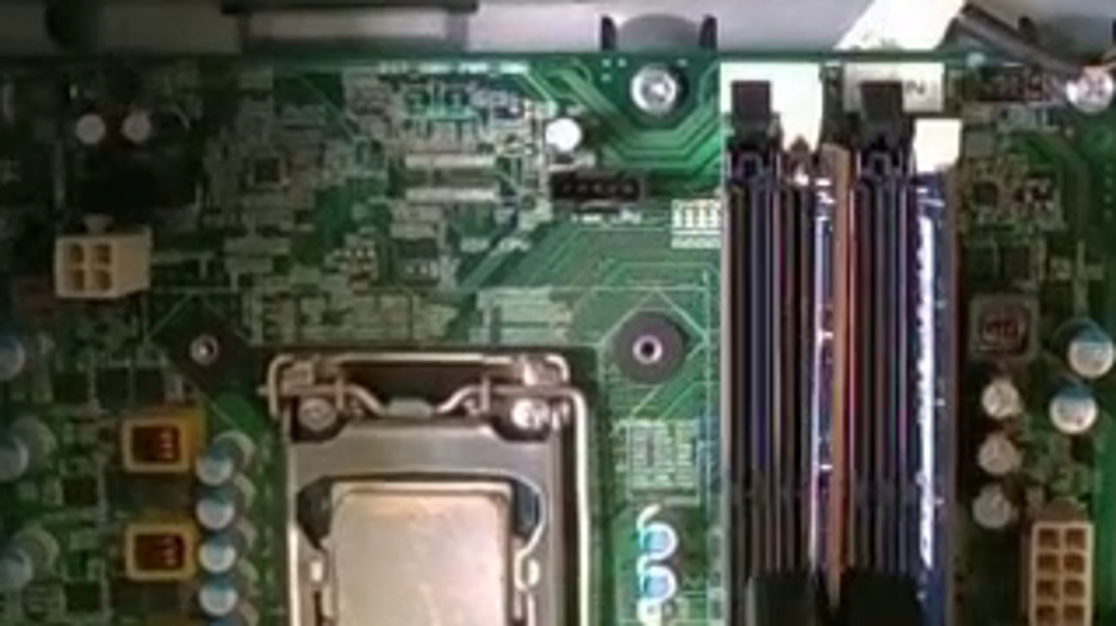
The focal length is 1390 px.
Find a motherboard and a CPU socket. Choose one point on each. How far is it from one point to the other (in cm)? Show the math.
Motherboard: pixel (155, 438), depth ≈ 22.8 cm
CPU socket: pixel (435, 466), depth ≈ 22.9 cm
Offset in the image plane ≈ 4.6 cm
Depth offset = 22.9 - 22.8 = 0.1 cm
Total distance = sqrt(offset in the image plane^2 + depth offset^2) = sqrt(4.6^2 + 0.1^2) = 4.6 cm
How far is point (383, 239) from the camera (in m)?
0.231
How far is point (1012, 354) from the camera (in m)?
0.226
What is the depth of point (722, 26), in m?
0.237
